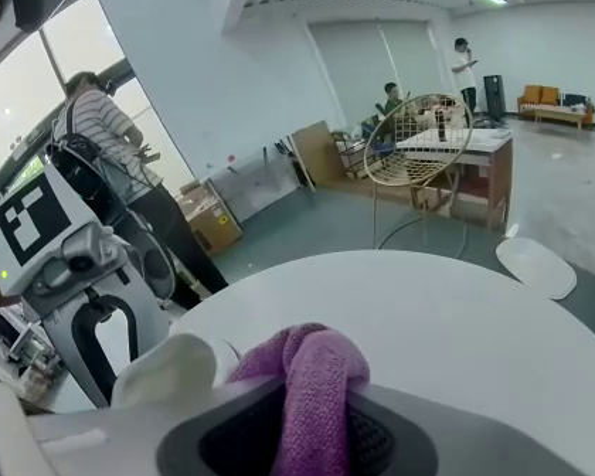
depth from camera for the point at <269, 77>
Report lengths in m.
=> The camera is 2.66 metres from the point at <269, 77>.
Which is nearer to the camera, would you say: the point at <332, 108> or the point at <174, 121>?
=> The nearer one is the point at <174, 121>.
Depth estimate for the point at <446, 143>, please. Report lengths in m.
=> 0.97 metres, roughly.
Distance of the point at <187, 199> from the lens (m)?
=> Looks like 2.34 metres.
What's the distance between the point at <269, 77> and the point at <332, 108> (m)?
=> Straight line: 1.04 metres.
